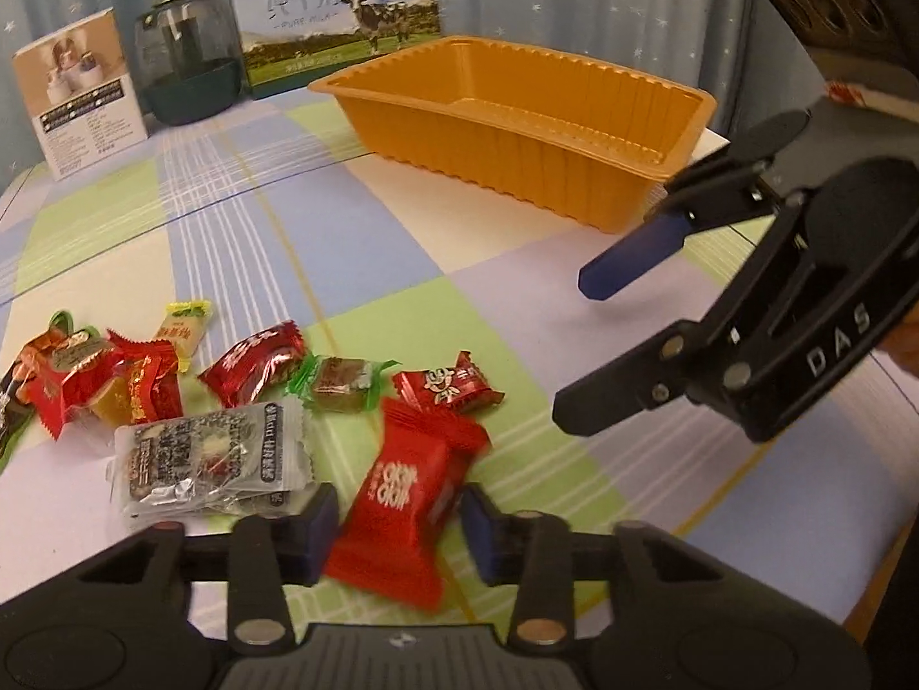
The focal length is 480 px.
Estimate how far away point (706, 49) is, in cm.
88.6
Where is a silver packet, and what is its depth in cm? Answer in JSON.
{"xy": [214, 458], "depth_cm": 16.8}
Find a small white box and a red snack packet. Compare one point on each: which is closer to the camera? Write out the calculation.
Small white box: pixel (82, 91), depth ~ 39.6 cm
Red snack packet: pixel (406, 511), depth ~ 14.4 cm
Depths: 14.4 < 39.6
Closer: red snack packet
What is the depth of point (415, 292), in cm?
25.0
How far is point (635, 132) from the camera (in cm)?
34.9
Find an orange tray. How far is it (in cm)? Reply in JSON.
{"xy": [550, 157], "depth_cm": 24.6}
